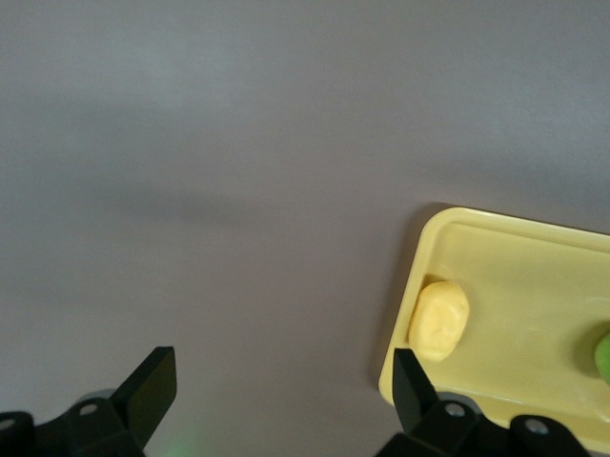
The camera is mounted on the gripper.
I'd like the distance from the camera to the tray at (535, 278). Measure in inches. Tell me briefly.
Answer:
The range from the camera to the tray at (535, 278) is 16.0 in.
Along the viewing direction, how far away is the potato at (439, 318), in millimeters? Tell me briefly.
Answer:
The depth of the potato at (439, 318) is 399 mm.
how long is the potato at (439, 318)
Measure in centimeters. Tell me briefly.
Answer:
In the real world, the longest dimension of the potato at (439, 318) is about 9.2 cm.
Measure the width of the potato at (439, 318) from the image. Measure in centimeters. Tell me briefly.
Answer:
The physical width of the potato at (439, 318) comes out to 5.6 cm.
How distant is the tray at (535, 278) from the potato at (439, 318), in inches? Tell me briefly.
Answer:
The distance of the potato at (439, 318) from the tray at (535, 278) is about 4.6 in.
